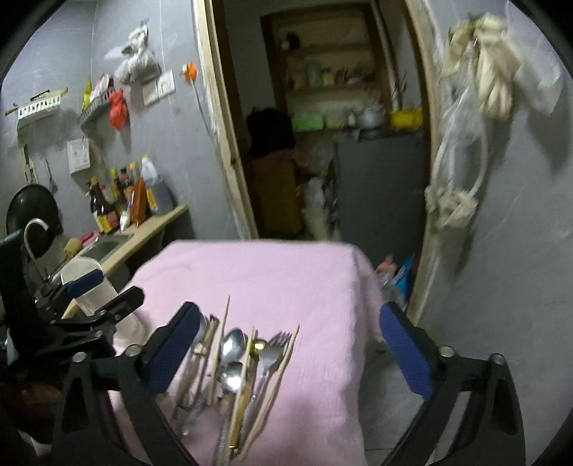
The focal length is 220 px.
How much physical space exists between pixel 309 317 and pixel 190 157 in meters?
0.705

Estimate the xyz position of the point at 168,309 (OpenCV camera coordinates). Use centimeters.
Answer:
(-20.8, 11.7, 32.9)

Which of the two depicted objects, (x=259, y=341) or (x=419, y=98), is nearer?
(x=259, y=341)

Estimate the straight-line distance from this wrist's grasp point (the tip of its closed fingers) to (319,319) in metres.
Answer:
0.173

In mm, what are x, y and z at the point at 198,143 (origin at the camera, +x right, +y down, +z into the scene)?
(-314, -344, 676)

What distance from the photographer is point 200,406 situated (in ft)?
0.600

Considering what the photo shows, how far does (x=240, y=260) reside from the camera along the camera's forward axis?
0.419 meters

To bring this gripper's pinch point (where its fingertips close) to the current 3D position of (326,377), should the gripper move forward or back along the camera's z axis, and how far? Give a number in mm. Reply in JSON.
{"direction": "forward", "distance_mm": 79}

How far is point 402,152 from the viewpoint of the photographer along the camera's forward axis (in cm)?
85.8

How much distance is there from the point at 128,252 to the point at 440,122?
1.026 meters

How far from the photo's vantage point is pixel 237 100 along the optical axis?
68.4 cm

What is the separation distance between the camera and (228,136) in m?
0.668

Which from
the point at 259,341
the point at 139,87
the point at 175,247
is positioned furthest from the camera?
the point at 139,87

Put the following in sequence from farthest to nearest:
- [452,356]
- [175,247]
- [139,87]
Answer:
[139,87] → [175,247] → [452,356]

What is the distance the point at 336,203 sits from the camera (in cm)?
165.8

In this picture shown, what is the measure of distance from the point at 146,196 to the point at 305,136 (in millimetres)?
1414

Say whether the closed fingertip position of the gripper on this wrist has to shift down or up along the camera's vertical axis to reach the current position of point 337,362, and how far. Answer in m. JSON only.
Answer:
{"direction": "down", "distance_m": 0.104}

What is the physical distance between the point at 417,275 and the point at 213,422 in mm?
892

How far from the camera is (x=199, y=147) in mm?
683

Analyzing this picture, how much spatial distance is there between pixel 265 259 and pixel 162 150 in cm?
67.5

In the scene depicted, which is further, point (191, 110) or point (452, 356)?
point (191, 110)

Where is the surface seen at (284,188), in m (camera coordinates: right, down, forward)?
(-0.029, -0.393, 1.596)

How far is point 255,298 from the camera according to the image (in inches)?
13.09

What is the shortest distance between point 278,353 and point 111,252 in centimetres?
67.8

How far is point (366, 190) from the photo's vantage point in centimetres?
98.0

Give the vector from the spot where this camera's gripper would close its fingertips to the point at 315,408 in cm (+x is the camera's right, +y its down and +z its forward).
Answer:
(2.7, 13.5, 4.9)
